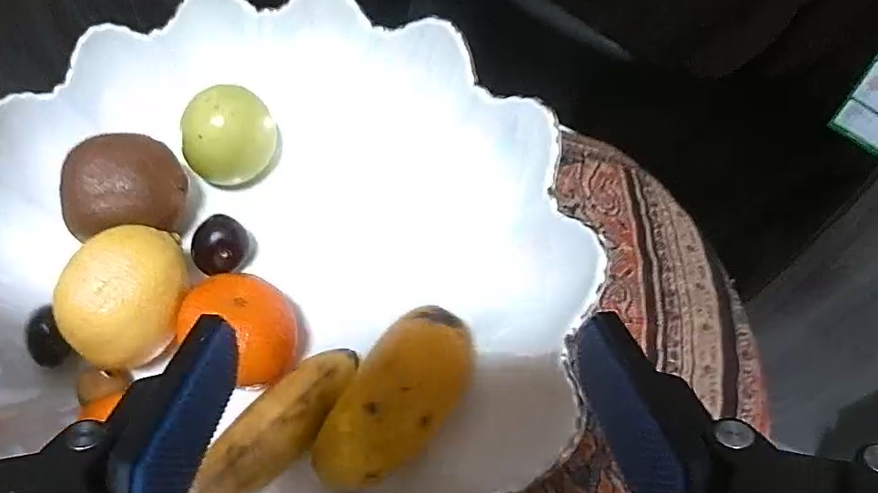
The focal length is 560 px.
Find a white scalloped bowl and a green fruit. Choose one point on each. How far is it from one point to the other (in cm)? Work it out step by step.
White scalloped bowl: pixel (406, 189), depth ≈ 25.8 cm
Green fruit: pixel (228, 132), depth ≈ 24.9 cm
Offset across the image ≈ 8.5 cm
Depth offset = 25.8 - 24.9 = 0.9 cm
Distance = √(offset across the image² + depth offset²) = √(8.5² + 0.9²) = 8.5 cm
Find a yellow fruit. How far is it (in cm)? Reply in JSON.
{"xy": [117, 292], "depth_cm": 18.9}
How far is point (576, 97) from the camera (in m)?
0.362
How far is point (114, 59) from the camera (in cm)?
25.8
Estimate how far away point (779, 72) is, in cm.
25.4
